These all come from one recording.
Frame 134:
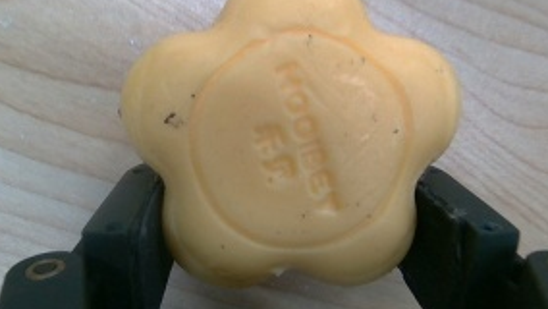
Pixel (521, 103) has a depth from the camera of 11.9 cm.
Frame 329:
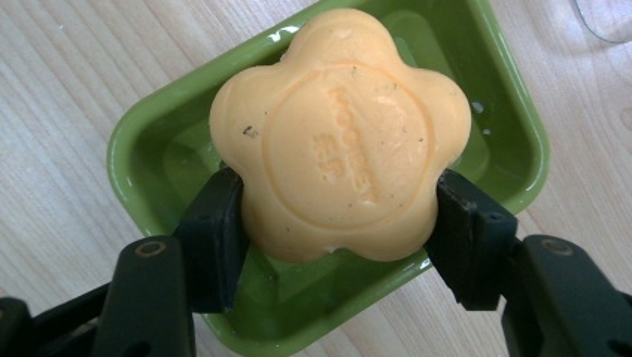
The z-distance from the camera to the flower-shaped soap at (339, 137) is 6.7 cm.
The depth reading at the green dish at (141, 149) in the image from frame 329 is 9.4 cm.
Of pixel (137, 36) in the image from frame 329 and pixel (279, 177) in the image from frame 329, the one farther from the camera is pixel (137, 36) in the image from frame 329.
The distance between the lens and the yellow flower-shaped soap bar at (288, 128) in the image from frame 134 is 6.6 cm.
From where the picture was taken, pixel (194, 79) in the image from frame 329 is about 9.0 cm away.
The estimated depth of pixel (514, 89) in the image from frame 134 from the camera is 11.8 cm.
